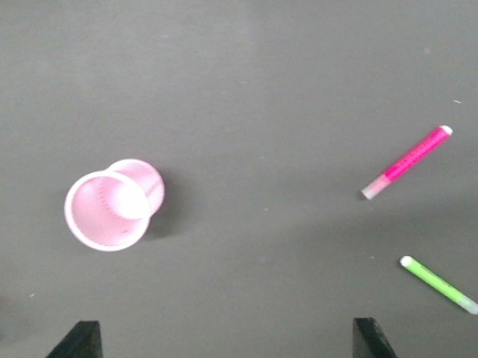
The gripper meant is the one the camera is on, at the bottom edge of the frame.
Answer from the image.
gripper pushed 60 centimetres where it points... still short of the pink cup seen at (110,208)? no
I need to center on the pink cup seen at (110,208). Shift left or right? In the photo, the pink cup seen at (110,208) is found to the left of the gripper.
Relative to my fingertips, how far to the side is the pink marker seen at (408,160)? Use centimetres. Measured left/right from the fingertips, the pink marker seen at (408,160) sits 20.4 centimetres right.
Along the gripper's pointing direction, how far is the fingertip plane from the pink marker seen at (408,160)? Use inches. The fingertips would draw level with the pink marker seen at (408,160) after a forward move of 15.4 inches.
